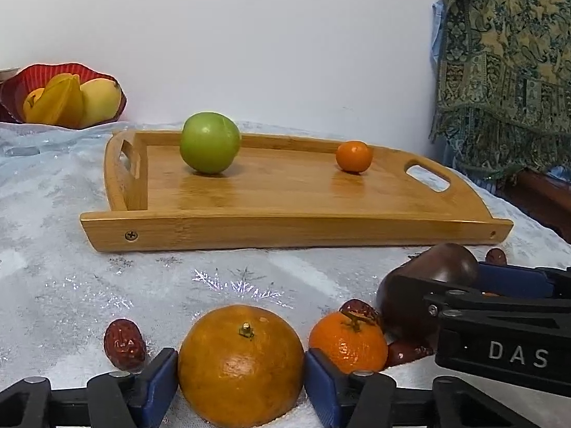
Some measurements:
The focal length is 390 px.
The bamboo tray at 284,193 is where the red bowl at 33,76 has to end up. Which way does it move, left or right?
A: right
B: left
A
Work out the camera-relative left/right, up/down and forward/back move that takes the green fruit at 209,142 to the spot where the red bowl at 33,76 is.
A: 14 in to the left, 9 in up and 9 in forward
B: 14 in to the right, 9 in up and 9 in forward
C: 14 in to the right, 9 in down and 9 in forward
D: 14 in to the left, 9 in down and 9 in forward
A
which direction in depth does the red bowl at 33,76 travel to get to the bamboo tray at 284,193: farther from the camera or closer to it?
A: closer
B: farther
A
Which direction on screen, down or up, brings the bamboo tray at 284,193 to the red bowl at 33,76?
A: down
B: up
B
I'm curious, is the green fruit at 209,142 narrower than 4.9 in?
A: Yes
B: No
A
